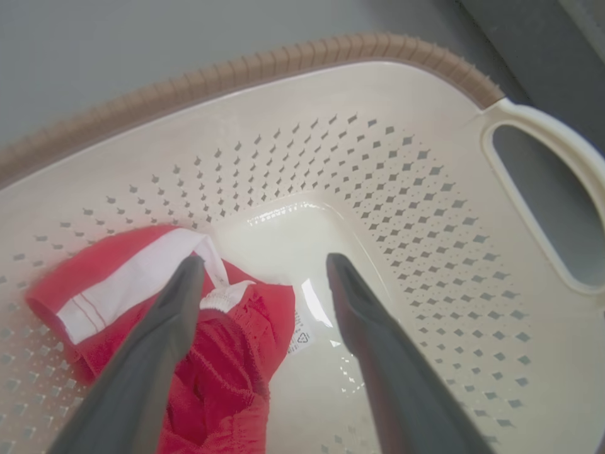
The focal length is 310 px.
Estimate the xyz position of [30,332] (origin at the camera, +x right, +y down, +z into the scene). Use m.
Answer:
(-0.175, 0.068, 0.176)

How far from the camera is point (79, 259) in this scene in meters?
0.176

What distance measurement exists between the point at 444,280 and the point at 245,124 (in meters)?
0.165

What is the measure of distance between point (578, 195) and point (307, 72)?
0.318 m

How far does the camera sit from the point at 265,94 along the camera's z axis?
0.554ft

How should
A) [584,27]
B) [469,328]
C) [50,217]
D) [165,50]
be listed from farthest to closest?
[165,50] → [584,27] → [469,328] → [50,217]

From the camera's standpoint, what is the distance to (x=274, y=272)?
26.6cm

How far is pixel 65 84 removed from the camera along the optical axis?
279 millimetres

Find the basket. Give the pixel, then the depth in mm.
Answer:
[435, 207], 201 mm

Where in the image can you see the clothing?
[233,353]

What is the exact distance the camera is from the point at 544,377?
165 mm

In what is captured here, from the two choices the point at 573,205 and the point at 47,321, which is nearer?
the point at 47,321

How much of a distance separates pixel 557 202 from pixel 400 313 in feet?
0.759

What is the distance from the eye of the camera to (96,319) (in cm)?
17.6

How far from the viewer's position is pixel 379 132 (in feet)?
0.659

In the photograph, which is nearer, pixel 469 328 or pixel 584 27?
pixel 469 328

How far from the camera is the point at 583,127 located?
0.278 metres

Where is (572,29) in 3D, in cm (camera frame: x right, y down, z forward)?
(21.6, -15.8, 25.5)

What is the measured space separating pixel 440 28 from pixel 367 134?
0.273 meters
